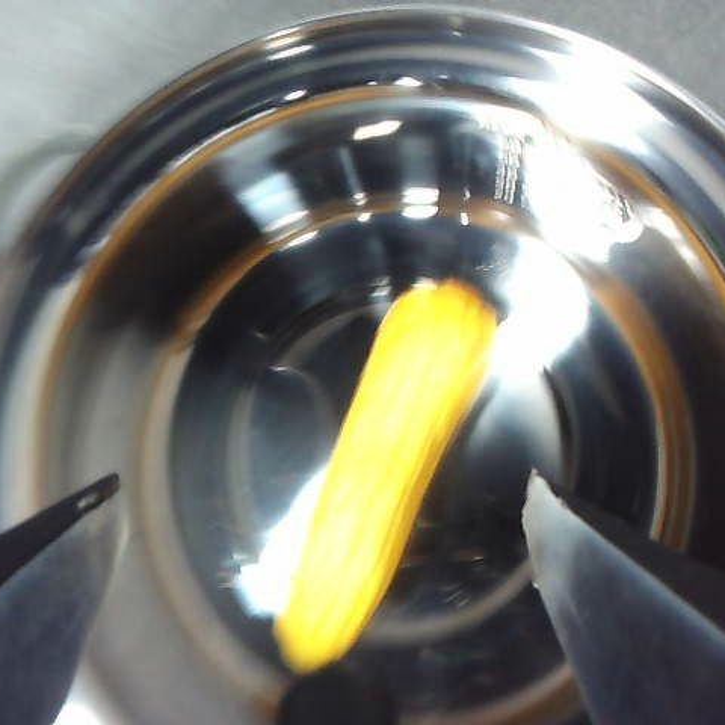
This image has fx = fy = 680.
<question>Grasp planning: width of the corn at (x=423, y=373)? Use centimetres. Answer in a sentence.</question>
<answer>The corn at (x=423, y=373) is approximately 3.4cm in width.</answer>
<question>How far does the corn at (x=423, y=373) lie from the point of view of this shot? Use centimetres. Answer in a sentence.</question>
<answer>Along the camera's viewing axis, the corn at (x=423, y=373) is 23.6cm out.</answer>
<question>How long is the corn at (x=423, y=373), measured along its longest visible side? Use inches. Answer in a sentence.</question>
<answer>The maximum extent of the corn at (x=423, y=373) is roughly 5.7in.</answer>
